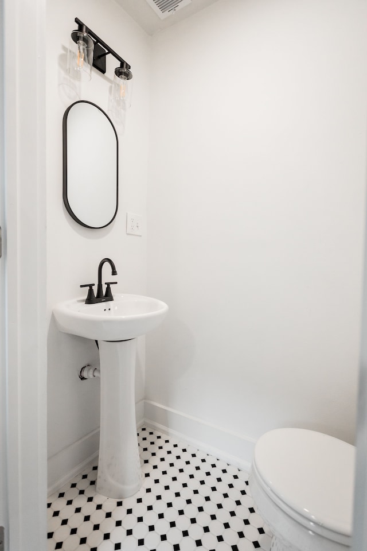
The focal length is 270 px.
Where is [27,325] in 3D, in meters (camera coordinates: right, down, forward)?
(-0.44, 0.14, 0.77)

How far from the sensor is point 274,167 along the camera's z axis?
130 cm

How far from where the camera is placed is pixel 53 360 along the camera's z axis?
1.23 m

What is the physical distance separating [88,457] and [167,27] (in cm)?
246

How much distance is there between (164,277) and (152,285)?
107mm

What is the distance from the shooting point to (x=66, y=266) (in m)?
1.27

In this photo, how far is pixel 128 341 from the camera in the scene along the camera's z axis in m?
1.22

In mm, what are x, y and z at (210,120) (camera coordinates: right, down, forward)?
(146, -849, 1476)

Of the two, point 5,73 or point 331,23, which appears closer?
point 5,73

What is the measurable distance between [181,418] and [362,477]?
1.46 m

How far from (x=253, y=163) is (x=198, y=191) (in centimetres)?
33

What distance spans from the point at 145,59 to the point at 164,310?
1564 millimetres

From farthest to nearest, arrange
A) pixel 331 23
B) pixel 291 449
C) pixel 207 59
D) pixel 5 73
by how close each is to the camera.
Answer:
pixel 207 59, pixel 331 23, pixel 291 449, pixel 5 73

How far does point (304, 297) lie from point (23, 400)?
1146mm

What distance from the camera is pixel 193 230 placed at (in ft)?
5.07

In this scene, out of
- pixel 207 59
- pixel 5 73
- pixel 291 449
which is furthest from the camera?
pixel 207 59

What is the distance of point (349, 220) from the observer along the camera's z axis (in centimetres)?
114

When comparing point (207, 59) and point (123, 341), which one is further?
point (207, 59)

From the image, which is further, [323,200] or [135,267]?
[135,267]

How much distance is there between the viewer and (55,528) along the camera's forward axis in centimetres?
105

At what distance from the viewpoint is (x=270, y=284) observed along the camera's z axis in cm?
133

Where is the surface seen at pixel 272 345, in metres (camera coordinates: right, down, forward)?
(0.44, 0.34, 1.33)

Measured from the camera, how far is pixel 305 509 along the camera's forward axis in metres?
0.72
